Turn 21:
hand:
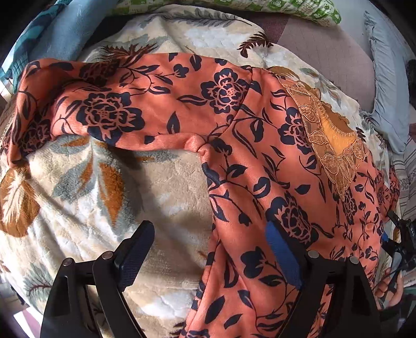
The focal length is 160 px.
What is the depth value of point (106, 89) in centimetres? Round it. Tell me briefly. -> The camera is 18 centimeters from point (106, 89).
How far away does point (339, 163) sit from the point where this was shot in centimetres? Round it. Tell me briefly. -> Point (339, 163) sits about 22 centimeters away.
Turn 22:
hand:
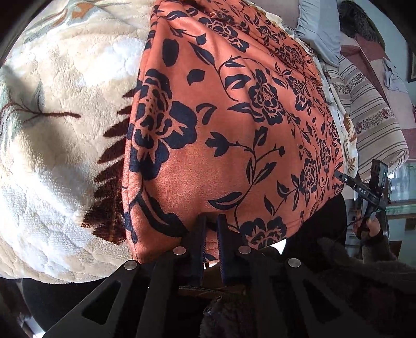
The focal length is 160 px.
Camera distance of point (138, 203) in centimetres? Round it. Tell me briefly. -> It's about 7 centimeters away.
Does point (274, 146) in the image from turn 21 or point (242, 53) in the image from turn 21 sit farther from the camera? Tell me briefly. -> Point (242, 53) in the image from turn 21 lies farther out.
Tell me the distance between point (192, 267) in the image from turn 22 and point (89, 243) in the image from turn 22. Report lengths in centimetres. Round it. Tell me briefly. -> It's about 6 centimeters.
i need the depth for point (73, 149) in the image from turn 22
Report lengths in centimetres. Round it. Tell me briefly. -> Roughly 6 centimeters.
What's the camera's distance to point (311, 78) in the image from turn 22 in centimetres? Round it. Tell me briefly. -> It's roughly 26 centimeters from the lens.
